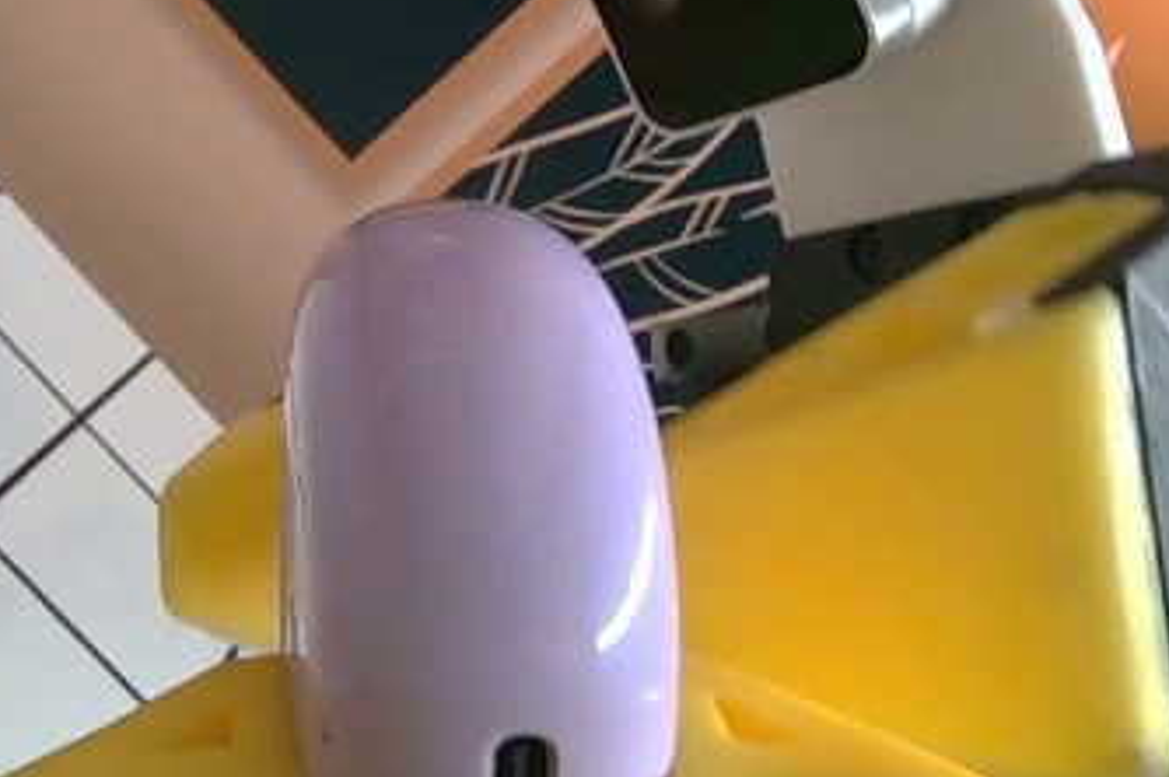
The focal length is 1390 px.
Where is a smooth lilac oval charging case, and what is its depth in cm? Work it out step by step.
Location: (481, 600)
Endpoints: (288, 609), (677, 609)
Span in pixels = 677 - 288 = 389 px
Real span ≈ 2.0 cm
Depth = focal length × real span / span in pixels = 1390 × 2.0 / 389 = 7.1 cm
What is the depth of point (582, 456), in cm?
7.0
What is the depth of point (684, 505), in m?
0.100
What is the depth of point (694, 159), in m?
0.663
